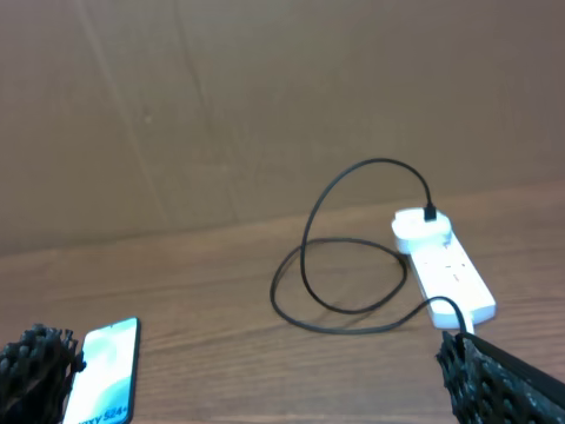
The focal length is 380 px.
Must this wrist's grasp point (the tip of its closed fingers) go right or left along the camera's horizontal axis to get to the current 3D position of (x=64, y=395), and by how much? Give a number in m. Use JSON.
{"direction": "left", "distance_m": 0.047}

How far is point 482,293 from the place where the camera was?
0.418 m

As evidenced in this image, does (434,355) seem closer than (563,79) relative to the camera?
Yes

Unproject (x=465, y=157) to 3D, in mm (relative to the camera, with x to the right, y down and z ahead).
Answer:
(291, -88, 622)

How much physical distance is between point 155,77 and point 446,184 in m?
0.502

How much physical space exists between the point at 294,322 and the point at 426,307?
0.152 metres

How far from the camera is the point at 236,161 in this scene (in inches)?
25.60

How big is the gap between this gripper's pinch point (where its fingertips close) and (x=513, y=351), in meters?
0.377

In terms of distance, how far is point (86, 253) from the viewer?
72.5 cm

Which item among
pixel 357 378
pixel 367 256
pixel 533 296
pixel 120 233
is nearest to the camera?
pixel 357 378

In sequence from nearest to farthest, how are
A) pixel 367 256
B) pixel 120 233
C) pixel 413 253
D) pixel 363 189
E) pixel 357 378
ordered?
pixel 357 378 → pixel 413 253 → pixel 367 256 → pixel 363 189 → pixel 120 233

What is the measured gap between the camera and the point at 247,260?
59.6 centimetres

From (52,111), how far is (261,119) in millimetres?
358

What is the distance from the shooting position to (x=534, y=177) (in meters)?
0.631

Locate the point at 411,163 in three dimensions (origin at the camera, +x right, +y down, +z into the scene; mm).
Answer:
(209, -80, 632)

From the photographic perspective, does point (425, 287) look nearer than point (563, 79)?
Yes

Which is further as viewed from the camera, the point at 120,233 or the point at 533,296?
the point at 120,233

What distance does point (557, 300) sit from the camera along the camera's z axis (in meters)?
0.420

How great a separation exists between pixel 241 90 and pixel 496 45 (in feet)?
1.193

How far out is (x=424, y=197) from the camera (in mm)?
654

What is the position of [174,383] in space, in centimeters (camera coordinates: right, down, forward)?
(-12.0, 19.1, 42.0)

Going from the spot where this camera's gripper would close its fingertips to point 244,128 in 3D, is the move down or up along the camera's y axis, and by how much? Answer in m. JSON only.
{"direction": "up", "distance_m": 0.169}

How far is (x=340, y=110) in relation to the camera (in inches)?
23.43

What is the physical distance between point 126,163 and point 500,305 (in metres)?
0.599

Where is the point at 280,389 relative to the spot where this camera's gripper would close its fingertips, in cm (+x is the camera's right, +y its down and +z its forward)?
(0.3, 14.6, 29.5)

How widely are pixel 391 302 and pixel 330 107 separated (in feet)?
1.000

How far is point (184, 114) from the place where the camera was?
614 mm
